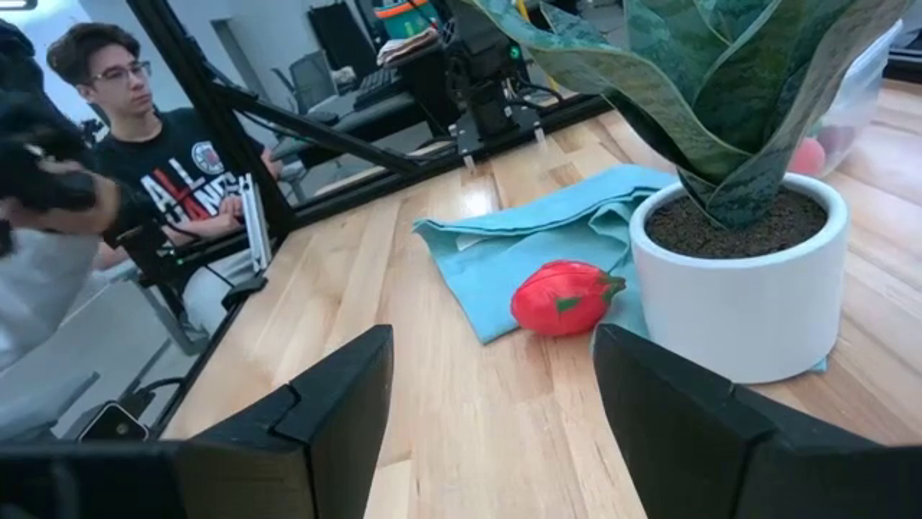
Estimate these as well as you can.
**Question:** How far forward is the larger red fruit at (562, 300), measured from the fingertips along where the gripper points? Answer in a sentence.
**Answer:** Along the gripper's pointing direction, the larger red fruit at (562, 300) lies ahead of the fingertips by 6.7 in.

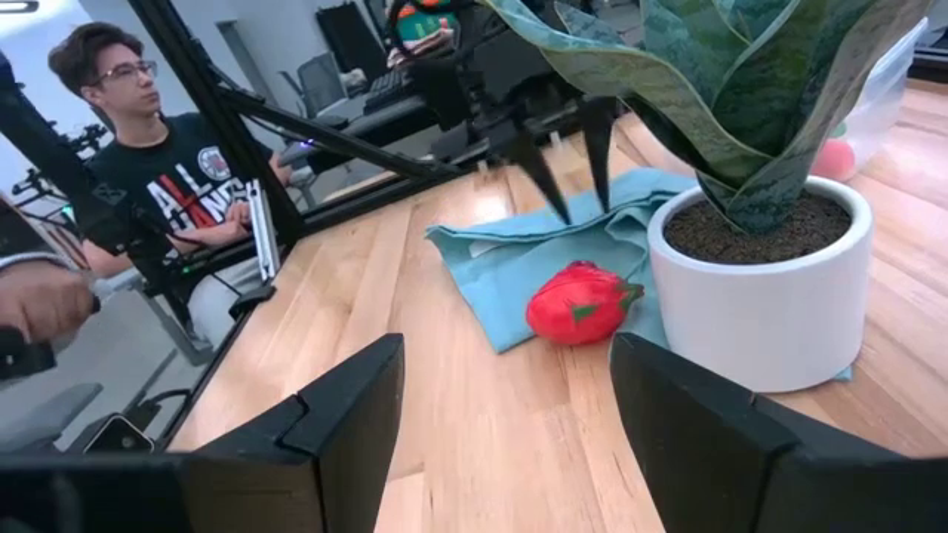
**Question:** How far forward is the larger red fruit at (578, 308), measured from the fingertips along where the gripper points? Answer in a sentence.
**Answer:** Along the gripper's pointing direction, the larger red fruit at (578, 308) lies ahead of the fingertips by 6.7 in.

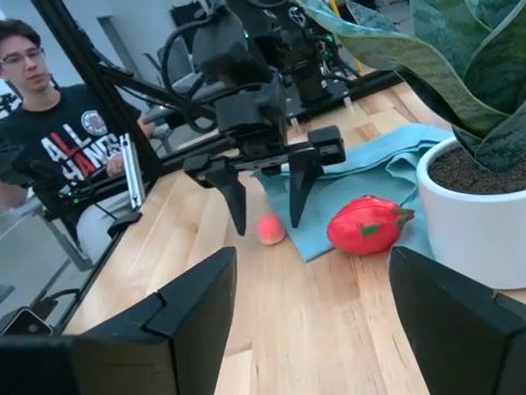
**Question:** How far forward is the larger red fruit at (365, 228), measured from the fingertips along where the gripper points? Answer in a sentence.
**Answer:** Along the gripper's pointing direction, the larger red fruit at (365, 228) lies ahead of the fingertips by 6.7 in.

